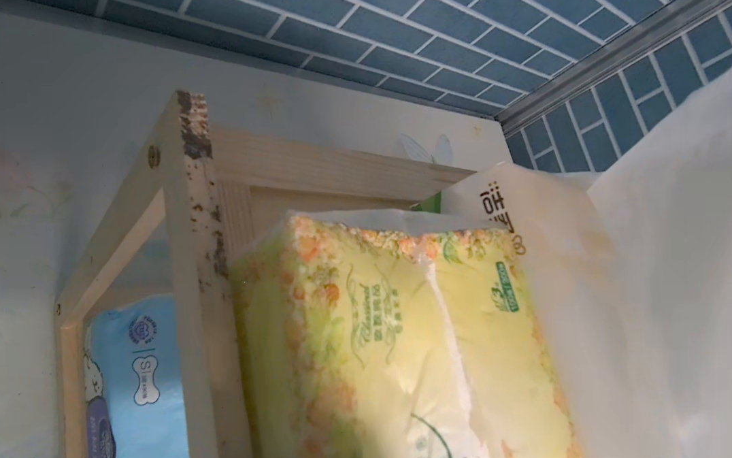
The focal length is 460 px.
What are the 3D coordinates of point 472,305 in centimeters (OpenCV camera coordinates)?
(2.9, 2.0, 12.8)

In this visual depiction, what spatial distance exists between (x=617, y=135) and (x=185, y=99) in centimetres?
73.0

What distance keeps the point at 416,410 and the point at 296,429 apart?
0.027 m

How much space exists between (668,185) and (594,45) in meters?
0.625

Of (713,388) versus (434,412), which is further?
(713,388)

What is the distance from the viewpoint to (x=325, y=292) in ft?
0.316

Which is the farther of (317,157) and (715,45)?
(715,45)

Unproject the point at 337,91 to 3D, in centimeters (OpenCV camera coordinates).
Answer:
(-3.5, -14.9, 52.5)

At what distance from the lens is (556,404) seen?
13.7 cm

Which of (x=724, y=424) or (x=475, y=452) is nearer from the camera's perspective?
(x=475, y=452)

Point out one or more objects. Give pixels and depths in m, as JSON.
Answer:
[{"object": "light blue pack", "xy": [135, 418], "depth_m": 0.227}]

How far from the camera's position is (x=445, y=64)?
614 millimetres

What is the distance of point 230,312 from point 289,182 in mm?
57

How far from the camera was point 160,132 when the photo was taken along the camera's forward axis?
129 millimetres

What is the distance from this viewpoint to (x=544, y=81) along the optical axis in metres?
0.739

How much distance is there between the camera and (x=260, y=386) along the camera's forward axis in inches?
4.01

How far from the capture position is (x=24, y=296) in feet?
0.898

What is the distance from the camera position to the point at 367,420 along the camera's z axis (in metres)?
0.093
